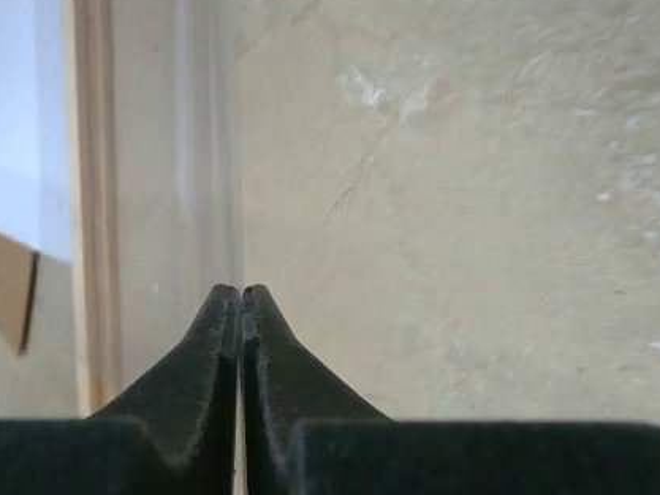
the spot at pixel x=363, y=152-to-spot at pixel x=84, y=13 depth gap: 94 millimetres
distance camera to the spot at pixel x=532, y=160: 245 millimetres
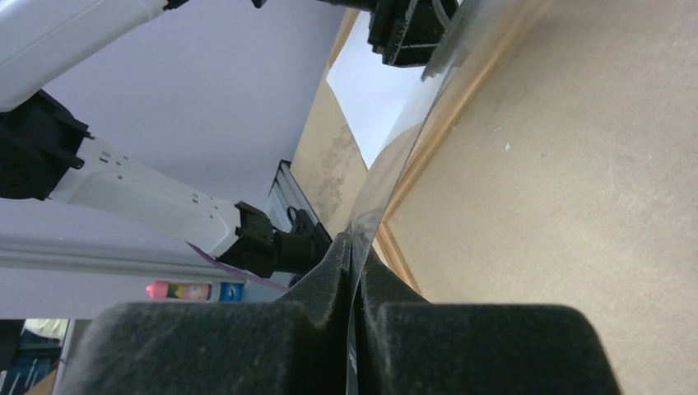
distance camera to the spot at pixel x=352, y=60: 580 millimetres
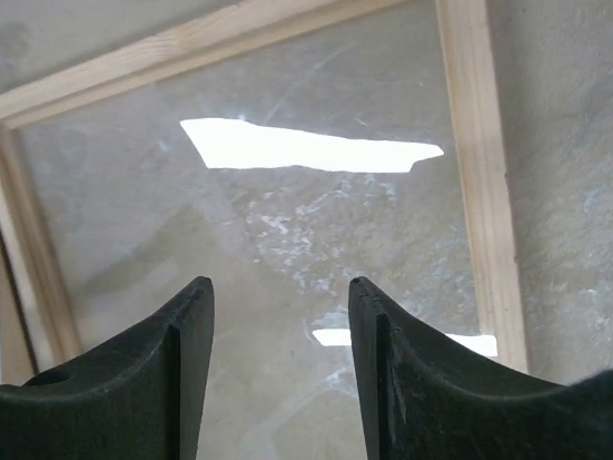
distance camera to the spot at pixel x=308, y=286: 275 millimetres
